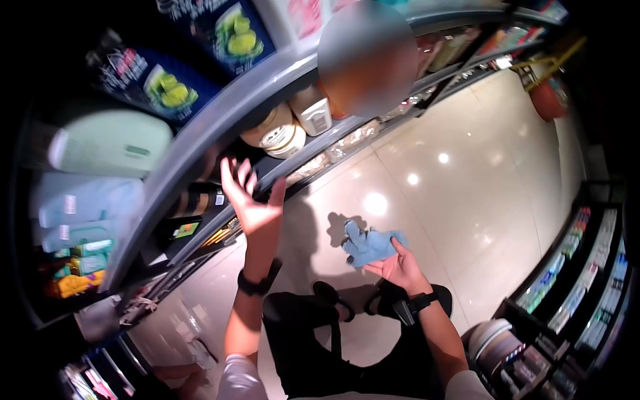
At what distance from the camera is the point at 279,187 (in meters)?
0.303

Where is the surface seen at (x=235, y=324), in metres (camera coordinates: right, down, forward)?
(-0.169, 0.203, 0.312)

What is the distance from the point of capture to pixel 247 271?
1.056 feet

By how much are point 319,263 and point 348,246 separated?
0.447 m

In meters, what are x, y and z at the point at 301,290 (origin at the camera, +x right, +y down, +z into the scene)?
(-0.131, 0.399, 1.022)

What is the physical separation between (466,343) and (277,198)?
138.3 centimetres

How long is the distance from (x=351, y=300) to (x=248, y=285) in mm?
811

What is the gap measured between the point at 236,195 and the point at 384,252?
371 millimetres

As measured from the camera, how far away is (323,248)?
99.2 cm

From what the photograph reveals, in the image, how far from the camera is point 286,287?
101.8 cm

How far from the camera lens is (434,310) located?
38.7cm

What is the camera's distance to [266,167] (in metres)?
0.491

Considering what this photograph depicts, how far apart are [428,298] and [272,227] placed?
38.0 centimetres

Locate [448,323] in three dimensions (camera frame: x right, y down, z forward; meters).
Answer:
(0.278, 0.250, 0.361)

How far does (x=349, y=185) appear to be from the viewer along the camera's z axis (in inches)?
74.42

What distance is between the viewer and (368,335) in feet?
3.022

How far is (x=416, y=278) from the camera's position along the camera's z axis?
44.7cm
